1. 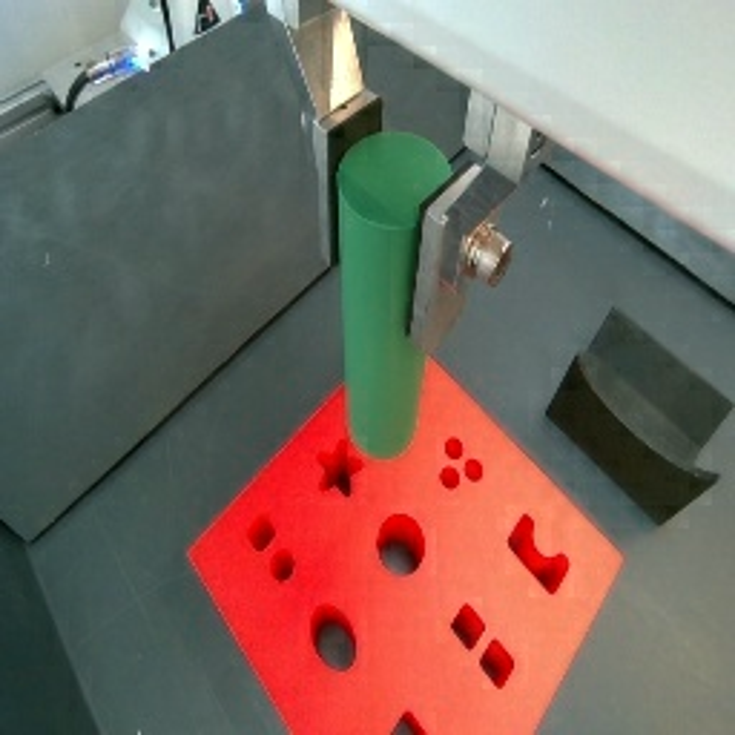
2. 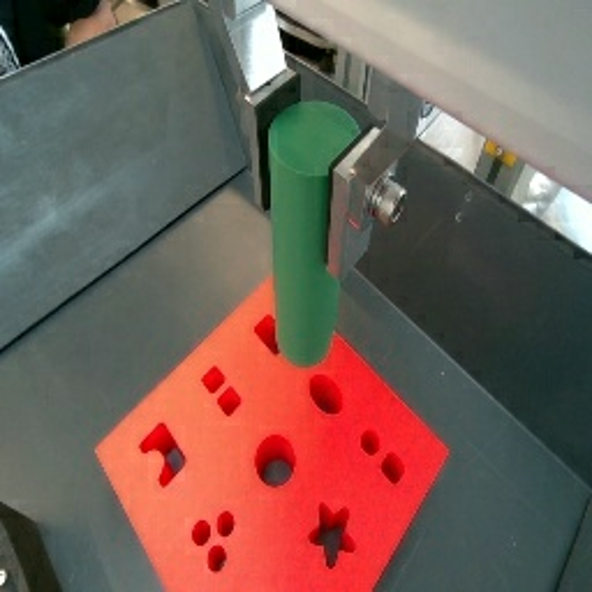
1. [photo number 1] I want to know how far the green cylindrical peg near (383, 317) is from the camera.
14 cm
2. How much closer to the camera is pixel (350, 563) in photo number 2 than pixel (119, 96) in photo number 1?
10 cm
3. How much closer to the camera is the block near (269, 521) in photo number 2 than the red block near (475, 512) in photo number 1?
4 cm
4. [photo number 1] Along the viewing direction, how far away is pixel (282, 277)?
47 cm
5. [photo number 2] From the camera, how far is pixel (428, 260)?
40 cm
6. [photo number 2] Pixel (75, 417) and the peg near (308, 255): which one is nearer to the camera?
the peg near (308, 255)
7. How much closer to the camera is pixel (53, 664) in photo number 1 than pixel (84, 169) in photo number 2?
14 cm
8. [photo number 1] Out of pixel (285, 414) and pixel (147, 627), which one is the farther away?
pixel (285, 414)
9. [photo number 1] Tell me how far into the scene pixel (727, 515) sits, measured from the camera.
39 cm
